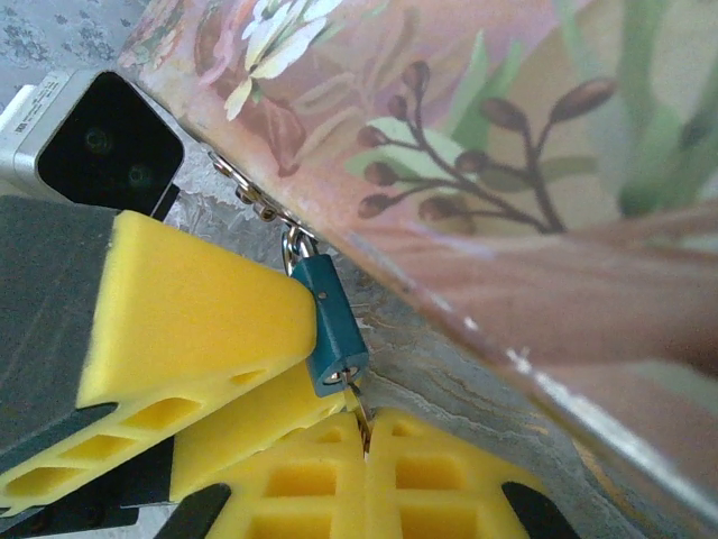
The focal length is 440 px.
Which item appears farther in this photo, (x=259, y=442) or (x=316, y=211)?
(x=259, y=442)

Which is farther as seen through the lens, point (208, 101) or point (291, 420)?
point (291, 420)

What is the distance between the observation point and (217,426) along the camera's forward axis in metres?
0.119

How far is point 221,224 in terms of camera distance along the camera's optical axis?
0.247 metres

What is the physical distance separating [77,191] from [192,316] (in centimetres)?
8.6

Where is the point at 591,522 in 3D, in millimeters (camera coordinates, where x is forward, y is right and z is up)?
(93, 50, -54)

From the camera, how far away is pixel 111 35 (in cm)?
64.0

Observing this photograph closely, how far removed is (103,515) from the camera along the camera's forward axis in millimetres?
119

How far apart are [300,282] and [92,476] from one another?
54mm

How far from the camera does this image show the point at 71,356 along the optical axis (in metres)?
0.066

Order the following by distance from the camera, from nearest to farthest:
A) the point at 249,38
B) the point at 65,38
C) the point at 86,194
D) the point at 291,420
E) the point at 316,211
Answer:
the point at 316,211, the point at 249,38, the point at 291,420, the point at 86,194, the point at 65,38

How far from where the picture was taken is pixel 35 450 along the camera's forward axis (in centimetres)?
6.5

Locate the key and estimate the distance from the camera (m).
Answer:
(361,414), 0.089 m

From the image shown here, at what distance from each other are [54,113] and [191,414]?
10.1 cm

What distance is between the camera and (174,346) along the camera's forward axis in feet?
0.235

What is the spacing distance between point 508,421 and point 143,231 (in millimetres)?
95

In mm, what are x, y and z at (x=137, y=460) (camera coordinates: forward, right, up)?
(123, -63, -54)

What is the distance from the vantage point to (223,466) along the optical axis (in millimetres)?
113
